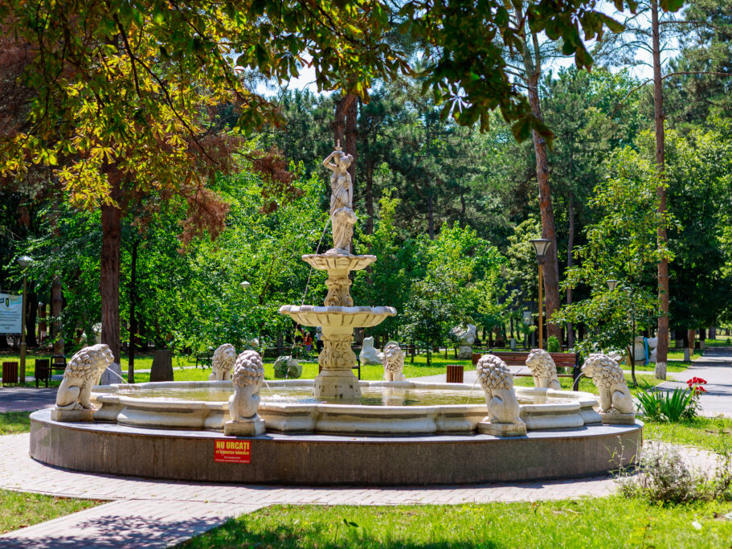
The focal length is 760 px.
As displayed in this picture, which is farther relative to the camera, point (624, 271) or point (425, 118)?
point (425, 118)

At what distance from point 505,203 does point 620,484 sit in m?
38.5

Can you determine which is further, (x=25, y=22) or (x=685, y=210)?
(x=685, y=210)

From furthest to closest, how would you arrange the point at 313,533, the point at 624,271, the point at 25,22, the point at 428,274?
1. the point at 428,274
2. the point at 624,271
3. the point at 25,22
4. the point at 313,533

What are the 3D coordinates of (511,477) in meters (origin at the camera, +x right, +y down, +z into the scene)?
(1.56, 2.17, 8.20)

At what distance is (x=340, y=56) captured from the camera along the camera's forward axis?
825 centimetres

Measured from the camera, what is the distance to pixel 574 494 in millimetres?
7562

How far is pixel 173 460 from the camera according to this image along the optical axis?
8079mm

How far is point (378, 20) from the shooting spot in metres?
7.07

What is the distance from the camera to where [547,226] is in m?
25.2

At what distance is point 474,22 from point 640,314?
58.8 feet

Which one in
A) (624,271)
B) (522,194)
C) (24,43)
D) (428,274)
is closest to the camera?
(24,43)

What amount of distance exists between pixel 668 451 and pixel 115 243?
59.2 ft

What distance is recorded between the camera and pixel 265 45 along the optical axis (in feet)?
27.9

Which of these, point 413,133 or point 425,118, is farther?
point 425,118

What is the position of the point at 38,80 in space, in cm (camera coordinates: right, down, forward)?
(-342, -202, 788)

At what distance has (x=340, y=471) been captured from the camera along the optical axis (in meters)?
7.87

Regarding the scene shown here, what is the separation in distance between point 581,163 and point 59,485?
37.6 m

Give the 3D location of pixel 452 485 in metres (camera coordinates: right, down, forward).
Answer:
(0.90, 2.20, 7.98)

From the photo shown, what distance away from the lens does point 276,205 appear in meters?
20.9

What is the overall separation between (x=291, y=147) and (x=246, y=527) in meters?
34.6

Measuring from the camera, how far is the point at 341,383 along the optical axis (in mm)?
11252

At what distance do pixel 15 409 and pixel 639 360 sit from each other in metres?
25.6
